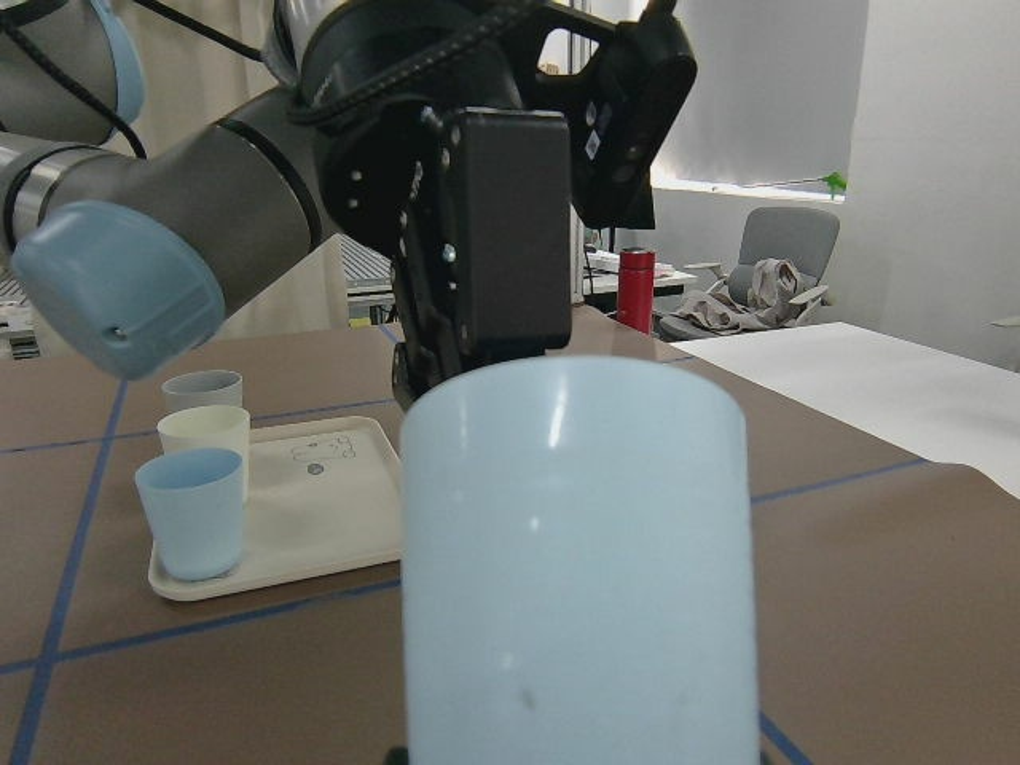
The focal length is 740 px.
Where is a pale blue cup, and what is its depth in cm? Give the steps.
Pixel: (193, 486)
Edge pixels: (187, 450), (195, 579)
Size in the image = √((195 − 187)² + (579 − 450)²) = 129 px
Actual size ≈ 10.1 cm
Distance from the camera = focal length × actual size / size in the image = 740 × 10.1 / 129 = 57.9 cm
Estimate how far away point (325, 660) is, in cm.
48.1
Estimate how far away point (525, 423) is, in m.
0.139
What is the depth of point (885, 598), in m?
0.540
